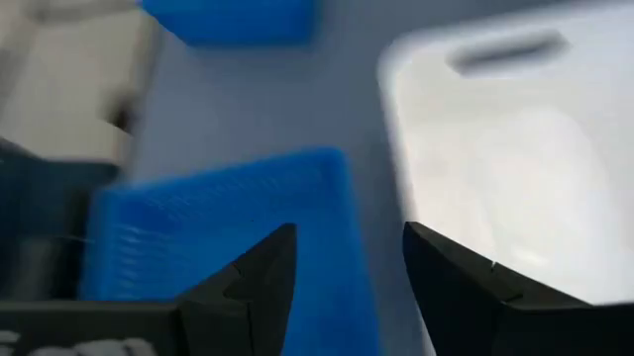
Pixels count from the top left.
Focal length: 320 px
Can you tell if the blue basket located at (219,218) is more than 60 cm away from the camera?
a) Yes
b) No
b)
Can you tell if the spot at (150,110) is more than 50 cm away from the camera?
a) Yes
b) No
b)
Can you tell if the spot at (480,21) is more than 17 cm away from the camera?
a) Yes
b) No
a)
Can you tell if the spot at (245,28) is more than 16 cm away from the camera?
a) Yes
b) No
a)
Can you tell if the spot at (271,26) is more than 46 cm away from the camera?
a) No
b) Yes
a)
